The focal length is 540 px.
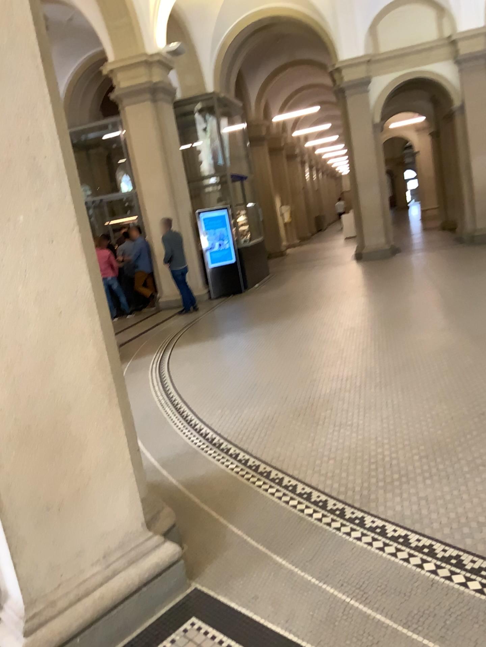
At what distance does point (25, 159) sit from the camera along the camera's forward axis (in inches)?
73.6

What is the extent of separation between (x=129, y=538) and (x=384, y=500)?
48.9 inches

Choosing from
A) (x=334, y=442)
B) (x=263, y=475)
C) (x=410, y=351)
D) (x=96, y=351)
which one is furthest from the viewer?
(x=410, y=351)

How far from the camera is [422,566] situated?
2141mm

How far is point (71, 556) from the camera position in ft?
6.57

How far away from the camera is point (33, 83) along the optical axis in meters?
1.90

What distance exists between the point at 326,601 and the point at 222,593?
16.6 inches

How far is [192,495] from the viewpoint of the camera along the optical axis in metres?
3.05

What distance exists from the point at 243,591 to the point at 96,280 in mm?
1379

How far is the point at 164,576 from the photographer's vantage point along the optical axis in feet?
7.29

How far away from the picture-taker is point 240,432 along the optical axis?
12.6 ft

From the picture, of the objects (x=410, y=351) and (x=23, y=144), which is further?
(x=410, y=351)

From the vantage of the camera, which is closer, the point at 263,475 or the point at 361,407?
the point at 263,475

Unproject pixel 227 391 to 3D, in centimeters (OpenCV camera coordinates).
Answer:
(-14, 62, 475)

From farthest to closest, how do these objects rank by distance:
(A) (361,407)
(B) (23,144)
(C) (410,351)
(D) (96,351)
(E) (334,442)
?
(C) (410,351) → (A) (361,407) → (E) (334,442) → (D) (96,351) → (B) (23,144)

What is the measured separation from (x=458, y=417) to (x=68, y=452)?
249cm

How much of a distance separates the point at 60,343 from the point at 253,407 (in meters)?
2.52

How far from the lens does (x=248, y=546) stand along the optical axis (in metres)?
2.47

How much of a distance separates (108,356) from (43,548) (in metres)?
0.73

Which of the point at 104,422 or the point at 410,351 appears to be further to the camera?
the point at 410,351

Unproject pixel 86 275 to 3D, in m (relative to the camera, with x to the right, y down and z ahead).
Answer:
(-0.60, -0.18, 2.05)

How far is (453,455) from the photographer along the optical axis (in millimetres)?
2973

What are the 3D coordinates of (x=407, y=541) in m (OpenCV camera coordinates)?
(0.70, 0.94, 2.31)
